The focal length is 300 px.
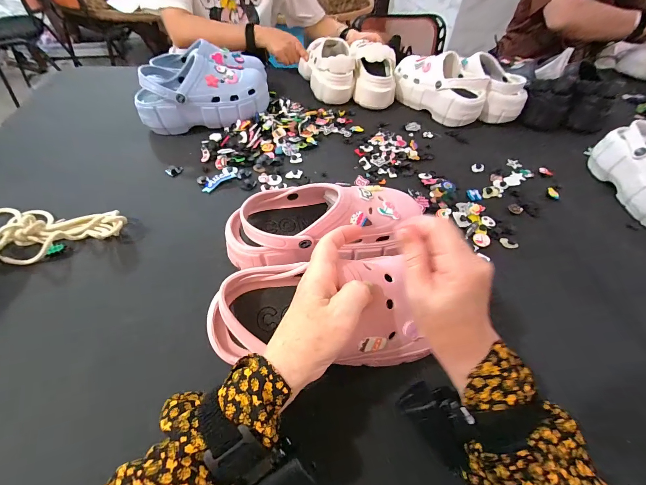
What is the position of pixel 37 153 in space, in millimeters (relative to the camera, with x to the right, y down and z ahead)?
(-644, -201, 665)

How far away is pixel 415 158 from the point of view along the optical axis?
1.987 ft

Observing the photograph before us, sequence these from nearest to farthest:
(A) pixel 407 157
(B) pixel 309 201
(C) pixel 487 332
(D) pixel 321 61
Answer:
(C) pixel 487 332
(B) pixel 309 201
(A) pixel 407 157
(D) pixel 321 61

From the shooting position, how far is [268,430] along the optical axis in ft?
0.664

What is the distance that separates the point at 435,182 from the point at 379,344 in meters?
0.388

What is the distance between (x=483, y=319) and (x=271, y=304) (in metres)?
0.191

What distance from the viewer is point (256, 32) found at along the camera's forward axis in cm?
78.5

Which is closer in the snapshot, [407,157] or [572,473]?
[572,473]

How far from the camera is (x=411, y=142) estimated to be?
0.645 metres

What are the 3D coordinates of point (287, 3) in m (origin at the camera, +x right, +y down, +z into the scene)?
(-0.116, -0.793, 0.980)

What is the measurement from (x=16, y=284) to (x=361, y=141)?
0.606 metres

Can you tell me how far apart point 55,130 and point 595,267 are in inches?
46.00

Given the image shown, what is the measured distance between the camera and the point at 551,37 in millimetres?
1023

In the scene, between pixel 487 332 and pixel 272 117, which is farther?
pixel 272 117

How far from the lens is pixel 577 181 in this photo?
0.586 metres

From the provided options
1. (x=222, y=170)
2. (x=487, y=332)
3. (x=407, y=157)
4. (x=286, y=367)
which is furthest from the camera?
(x=407, y=157)

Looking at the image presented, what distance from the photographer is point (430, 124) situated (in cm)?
72.1

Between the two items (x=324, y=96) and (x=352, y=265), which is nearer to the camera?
(x=352, y=265)

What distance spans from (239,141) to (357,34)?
1.951 feet

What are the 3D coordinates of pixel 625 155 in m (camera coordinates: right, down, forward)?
(0.568, -0.164, 0.554)

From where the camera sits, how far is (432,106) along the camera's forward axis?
70.2 centimetres

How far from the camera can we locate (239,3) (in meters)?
0.890

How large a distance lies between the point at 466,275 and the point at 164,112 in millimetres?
612
